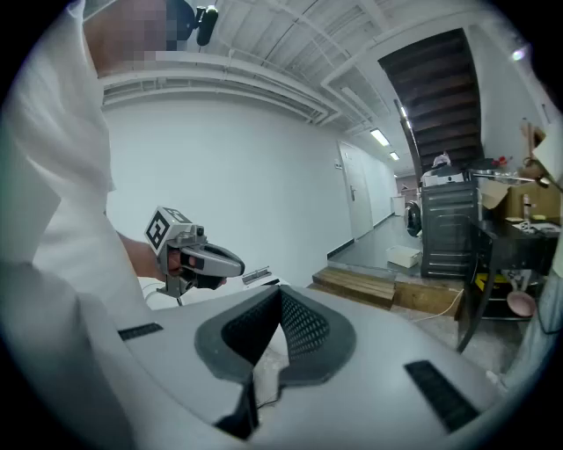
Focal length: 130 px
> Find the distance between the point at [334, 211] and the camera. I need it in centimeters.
211.2
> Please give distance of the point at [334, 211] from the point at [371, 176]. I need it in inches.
95.0
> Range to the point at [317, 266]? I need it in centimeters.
182.1
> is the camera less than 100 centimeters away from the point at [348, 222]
No
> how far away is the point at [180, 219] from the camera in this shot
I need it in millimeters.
213
